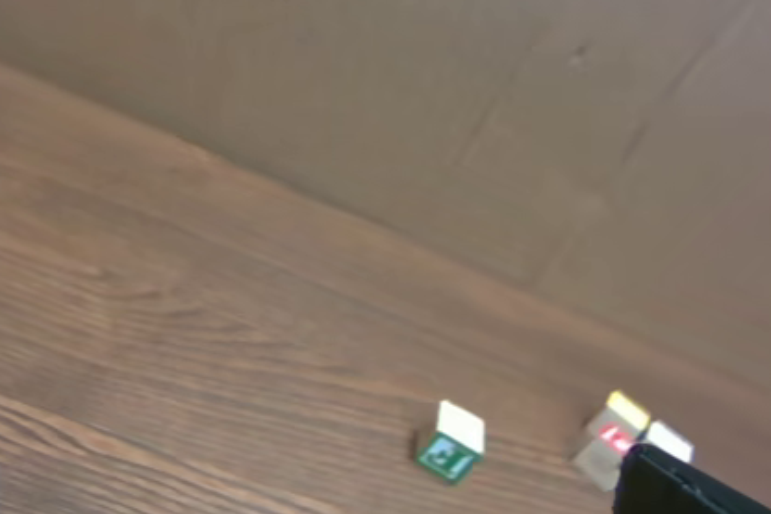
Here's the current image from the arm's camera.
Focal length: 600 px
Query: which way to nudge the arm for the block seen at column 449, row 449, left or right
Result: right
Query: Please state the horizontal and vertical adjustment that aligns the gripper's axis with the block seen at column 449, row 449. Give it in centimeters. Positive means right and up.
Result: [8.9, -18.0]
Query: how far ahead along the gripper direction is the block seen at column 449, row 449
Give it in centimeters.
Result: 19.6
